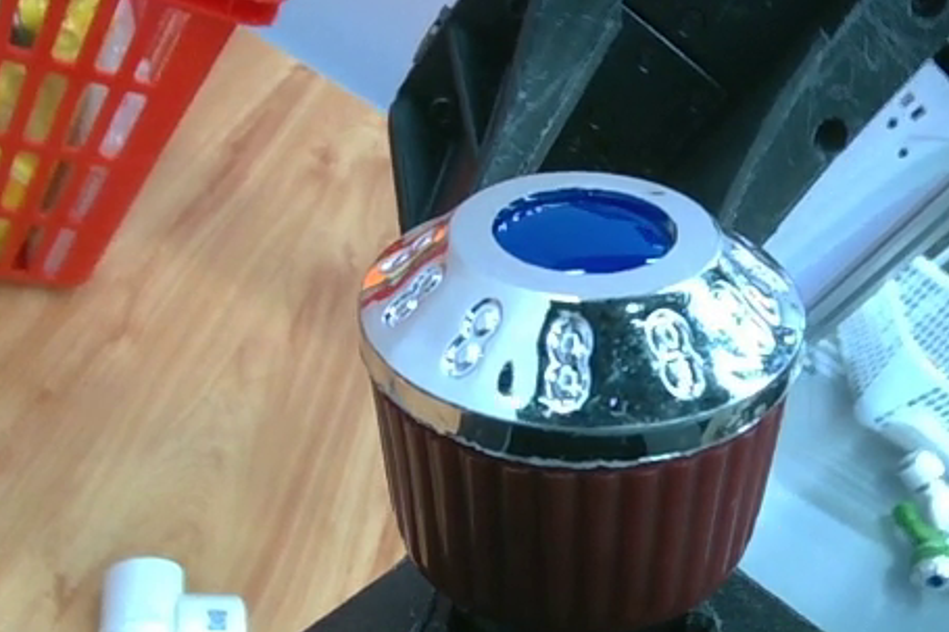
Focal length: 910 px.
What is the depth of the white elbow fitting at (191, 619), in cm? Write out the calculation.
Actual size ≈ 6.1 cm
Edges: (103, 603), (244, 629)
Size in the image = √((244 - 103)² + (629 - 603)²) = 143 px
Distance = focal length · actual size / size in the image = 910 · 6.1 / 143 = 38.8 cm
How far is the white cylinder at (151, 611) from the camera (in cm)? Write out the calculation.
Actual size ≈ 3.3 cm
Edges: (103, 604), (178, 615)
Size in the image = √((178 - 103)² + (615 - 604)²) = 76 px
Distance = focal length · actual size / size in the image = 910 · 3.3 / 76 = 39.5 cm
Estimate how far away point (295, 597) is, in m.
0.472
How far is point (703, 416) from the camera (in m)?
0.066
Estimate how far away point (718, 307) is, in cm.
7.0
